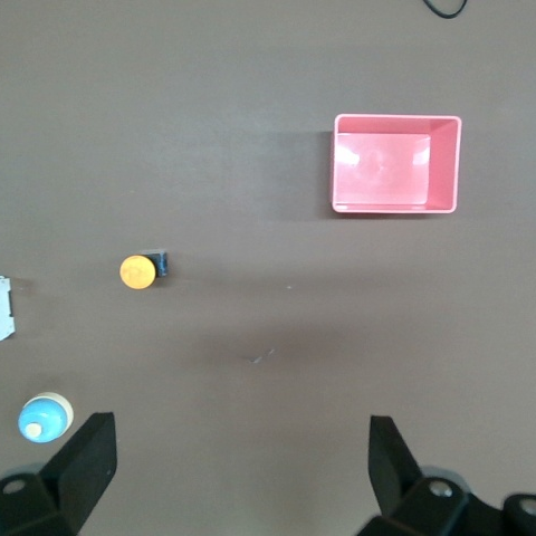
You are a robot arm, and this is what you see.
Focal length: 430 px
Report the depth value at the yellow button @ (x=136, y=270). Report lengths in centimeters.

48.5 centimeters.

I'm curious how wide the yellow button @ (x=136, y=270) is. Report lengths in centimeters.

4.1 centimeters.

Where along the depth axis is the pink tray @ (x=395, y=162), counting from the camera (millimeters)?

558 millimeters.

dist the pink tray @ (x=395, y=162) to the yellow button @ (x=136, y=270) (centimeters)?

34.9 centimeters.

